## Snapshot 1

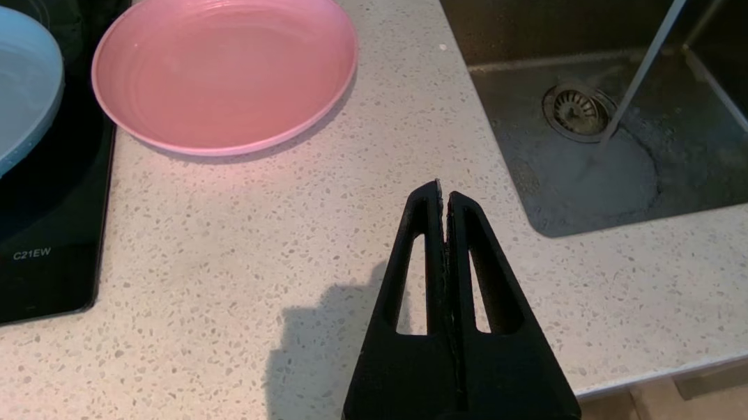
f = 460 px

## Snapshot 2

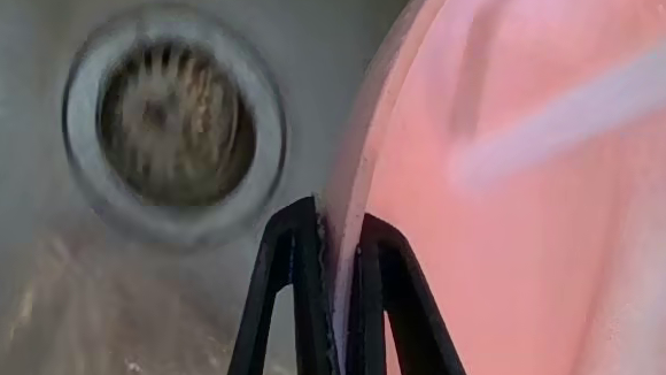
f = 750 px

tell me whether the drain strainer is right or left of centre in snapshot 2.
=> Left
